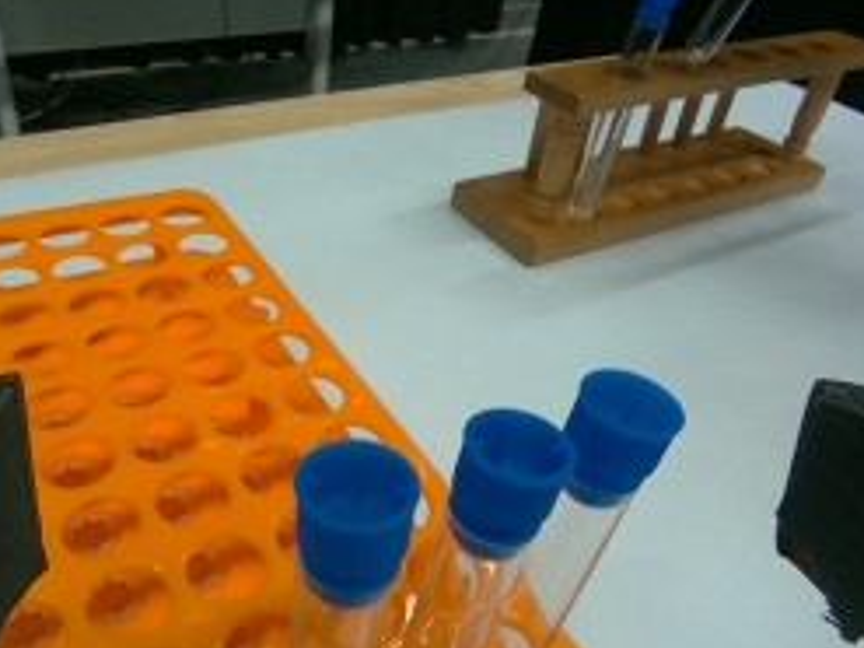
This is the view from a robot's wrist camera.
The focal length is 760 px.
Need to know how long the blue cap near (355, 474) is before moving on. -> 2.1 cm
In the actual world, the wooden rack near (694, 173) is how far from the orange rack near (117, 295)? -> 35.4 cm
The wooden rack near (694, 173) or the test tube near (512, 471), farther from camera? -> The wooden rack
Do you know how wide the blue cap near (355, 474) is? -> 1.4 cm
